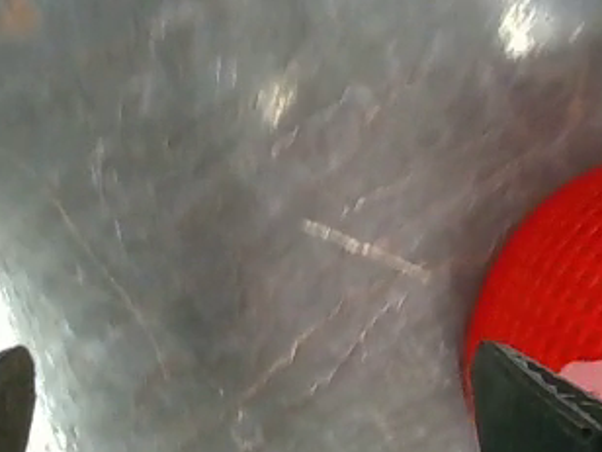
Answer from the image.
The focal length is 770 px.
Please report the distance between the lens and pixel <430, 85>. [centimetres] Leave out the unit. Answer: 32.4
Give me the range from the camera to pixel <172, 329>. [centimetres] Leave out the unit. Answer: 30.8
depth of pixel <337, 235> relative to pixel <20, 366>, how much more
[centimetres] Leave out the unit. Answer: 18.6
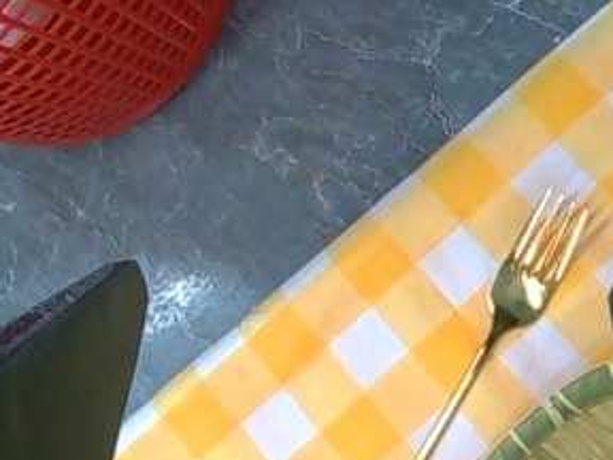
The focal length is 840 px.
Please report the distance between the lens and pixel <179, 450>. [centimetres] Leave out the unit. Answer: 38.1
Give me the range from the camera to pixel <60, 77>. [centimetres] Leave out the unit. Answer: 32.4
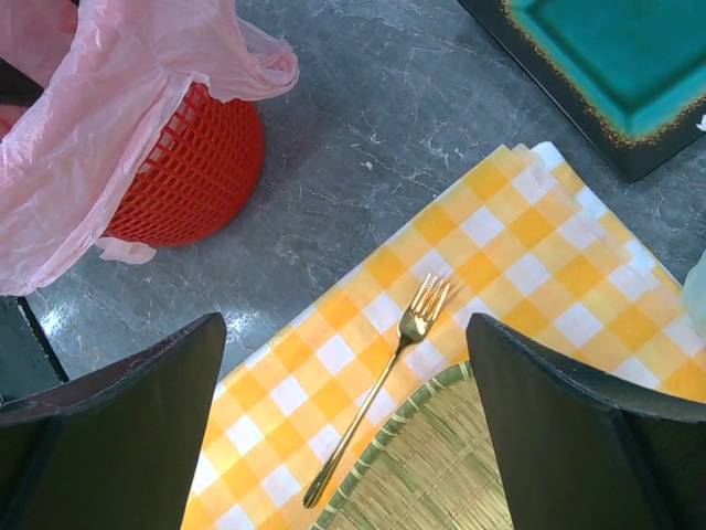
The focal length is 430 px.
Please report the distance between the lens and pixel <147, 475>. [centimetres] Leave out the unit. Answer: 9.4
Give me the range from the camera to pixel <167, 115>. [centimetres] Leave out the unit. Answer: 20.6
